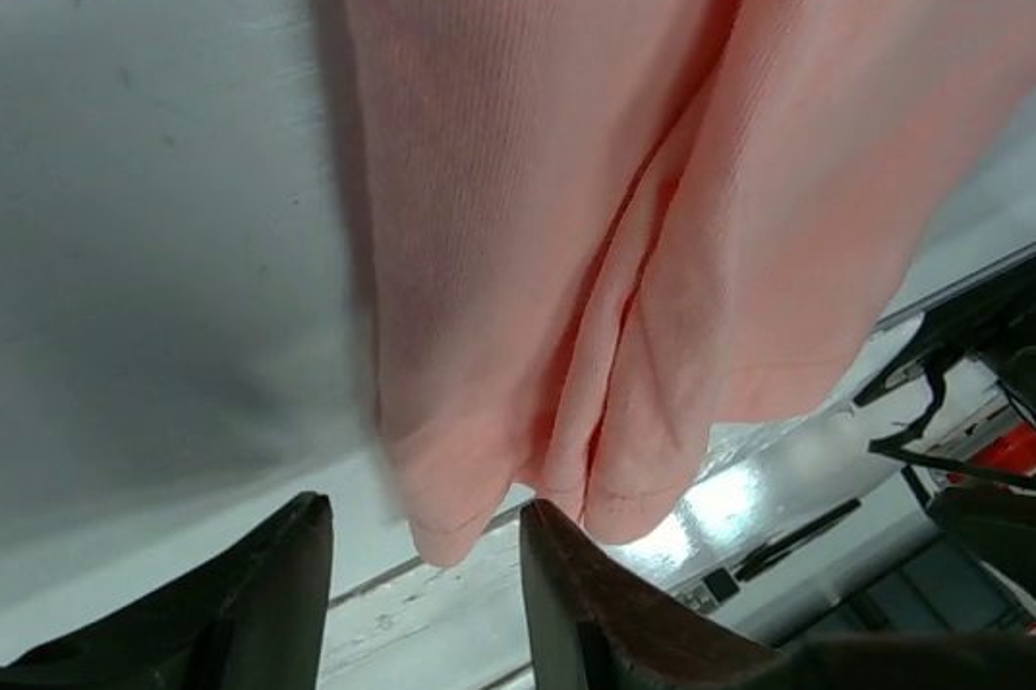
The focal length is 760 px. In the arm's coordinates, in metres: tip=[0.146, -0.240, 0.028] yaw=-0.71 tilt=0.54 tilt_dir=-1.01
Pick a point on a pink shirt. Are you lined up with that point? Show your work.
Pink shirt: at (569, 232)
Spot straight below the gripper: (400, 455)
Offset right in the image ≈ 0.031 m
Offset up in the image ≈ 0.049 m
Image right, in the arm's axes = (cos(yaw), sin(yaw)) = (cos(-0.71), sin(-0.71)) = (0.758, -0.652)
Image up, in the arm's axes = (-sin(yaw), cos(yaw)) = (0.652, 0.758)
Move = offset right × image right + offset up × image up = 0.031 × (0.758, -0.652) + 0.049 × (0.652, 0.758) = (0.055, 0.017) m
New position = tip + move = (0.146, -0.240) + (0.055, 0.017) = (0.201, -0.223) m
Distance to move = √(0.055² + 0.017²) = 0.058 m
Lined up (within 0.02 m)? 0.058 ≥ 0.02, so no
